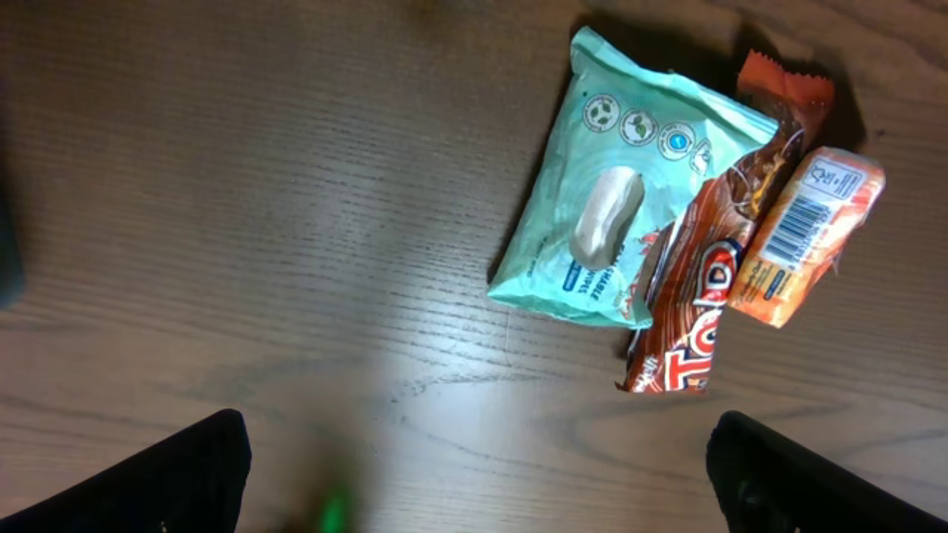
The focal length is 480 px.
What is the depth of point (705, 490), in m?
0.337
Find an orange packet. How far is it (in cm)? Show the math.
Position in the image: (837, 182)
Opposite edges: (752, 315), (855, 156)
Apparent span = √((855 - 752)² + (315 - 156)²) = 189 px
Physical span ≈ 7.8 cm
Depth = focal length × physical span / apparent span = 480 × 7.8 / 189 = 19.8 cm
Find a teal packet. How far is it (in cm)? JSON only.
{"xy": [649, 135], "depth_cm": 17.9}
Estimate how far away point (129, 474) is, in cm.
6.6
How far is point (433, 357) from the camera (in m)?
0.273
